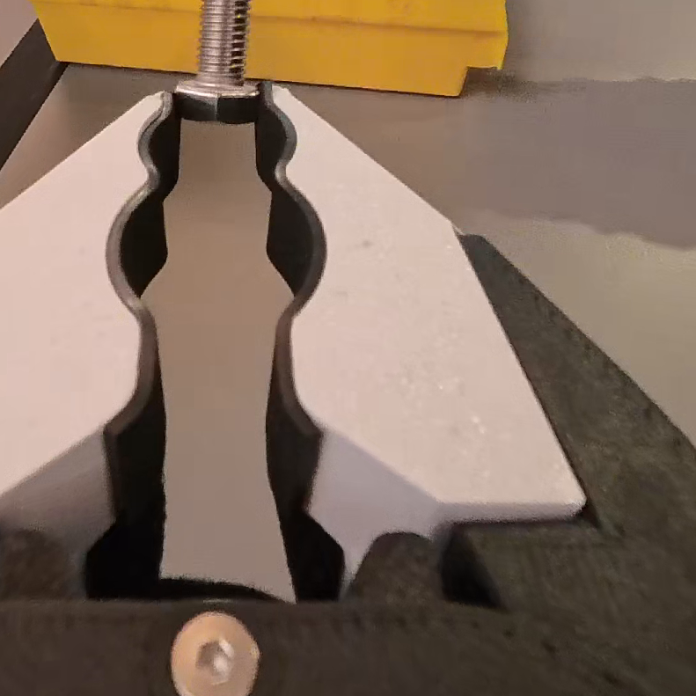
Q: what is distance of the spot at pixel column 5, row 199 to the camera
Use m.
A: Its depth is about 0.359 meters.
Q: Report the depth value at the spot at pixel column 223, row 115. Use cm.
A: I'd say 12.2 centimeters.
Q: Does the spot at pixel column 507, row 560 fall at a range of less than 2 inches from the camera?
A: no
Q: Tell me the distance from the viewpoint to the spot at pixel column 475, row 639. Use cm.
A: Looks like 6.0 centimeters.
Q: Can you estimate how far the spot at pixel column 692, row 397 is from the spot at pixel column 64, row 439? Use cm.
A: About 30.3 centimeters apart.
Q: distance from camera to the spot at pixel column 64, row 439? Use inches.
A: Close to 2.7 inches.
